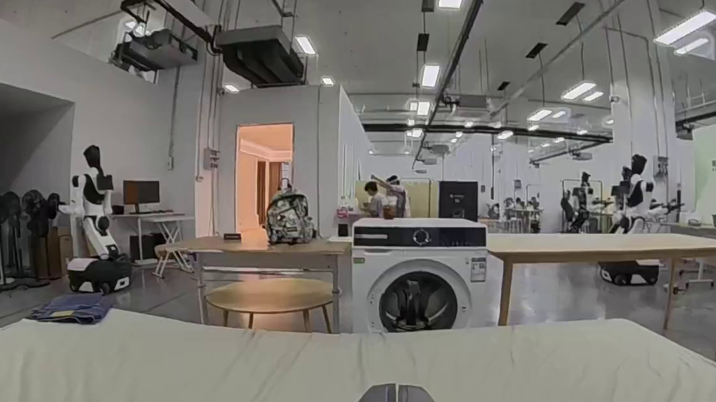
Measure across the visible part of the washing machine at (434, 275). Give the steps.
True size: about 57.8 cm
Endpoints: (353, 275), (486, 275)
Size in pixels = 486 - 353 = 133 px
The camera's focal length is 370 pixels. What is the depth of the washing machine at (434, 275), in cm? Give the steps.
Depth = focal length * true size / size in pixels = 370 * 57.8 / 133 = 160.8 cm
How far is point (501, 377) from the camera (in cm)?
73.4
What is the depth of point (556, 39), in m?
7.831
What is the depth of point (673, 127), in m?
5.408
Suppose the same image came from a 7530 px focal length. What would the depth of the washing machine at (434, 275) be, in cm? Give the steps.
Depth = focal length * true size / size in pixels = 7530 * 57.8 / 133 = 3272.4 cm
